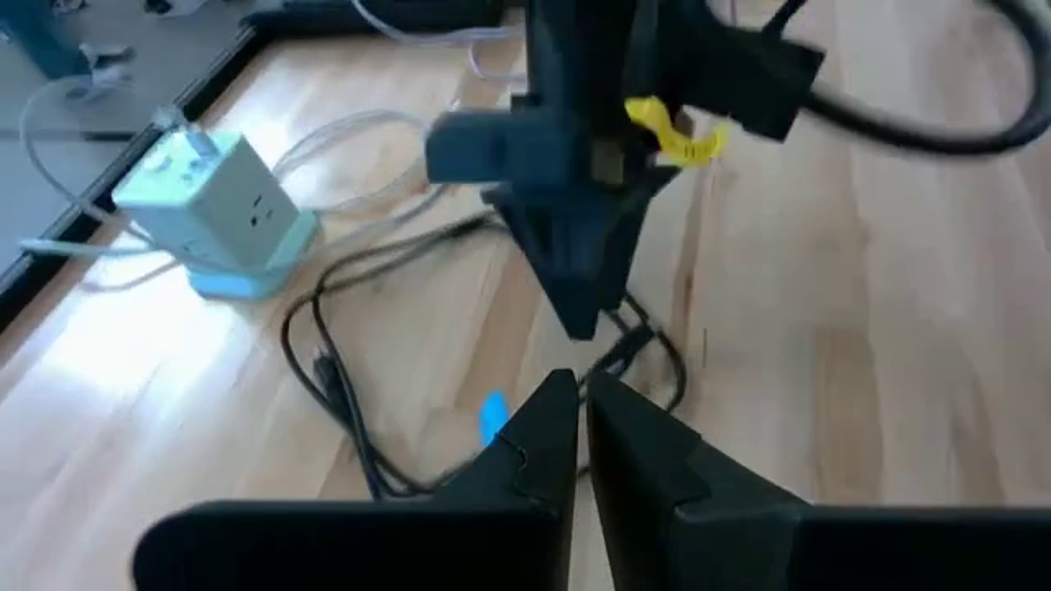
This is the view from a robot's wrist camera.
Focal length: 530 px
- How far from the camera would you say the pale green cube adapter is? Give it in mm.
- The depth is 323 mm.
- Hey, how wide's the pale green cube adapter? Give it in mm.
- Maybe 115 mm.
